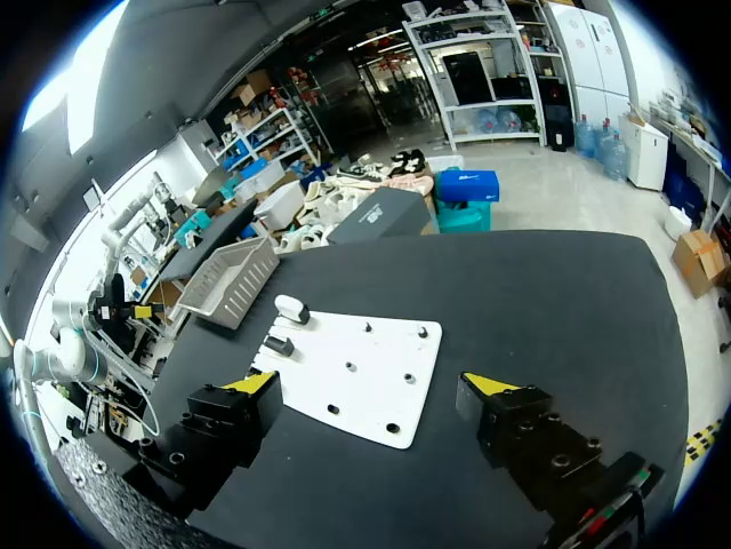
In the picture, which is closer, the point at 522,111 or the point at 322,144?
the point at 522,111

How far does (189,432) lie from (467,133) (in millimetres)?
3330

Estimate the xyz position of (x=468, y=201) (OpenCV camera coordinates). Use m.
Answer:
(0.535, -0.465, 1.178)

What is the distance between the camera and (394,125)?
334.0 centimetres

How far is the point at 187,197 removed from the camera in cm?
327.6

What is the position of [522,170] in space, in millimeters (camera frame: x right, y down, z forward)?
(1432, -1097, 1750)

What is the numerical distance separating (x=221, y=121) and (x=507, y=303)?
18.517 feet

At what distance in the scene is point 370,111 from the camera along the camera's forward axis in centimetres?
334.9

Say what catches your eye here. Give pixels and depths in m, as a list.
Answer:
- plate [377,371]: 0.282 m

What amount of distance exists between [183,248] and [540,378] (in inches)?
100.16

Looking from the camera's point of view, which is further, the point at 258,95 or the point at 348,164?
the point at 348,164

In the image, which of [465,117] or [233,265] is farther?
[465,117]

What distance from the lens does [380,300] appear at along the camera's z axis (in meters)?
0.367

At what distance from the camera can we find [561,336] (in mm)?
213

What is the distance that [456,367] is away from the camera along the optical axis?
0.827ft

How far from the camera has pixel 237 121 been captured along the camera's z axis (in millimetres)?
2855

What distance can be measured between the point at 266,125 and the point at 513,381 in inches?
172.77

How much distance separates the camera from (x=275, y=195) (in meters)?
1.791
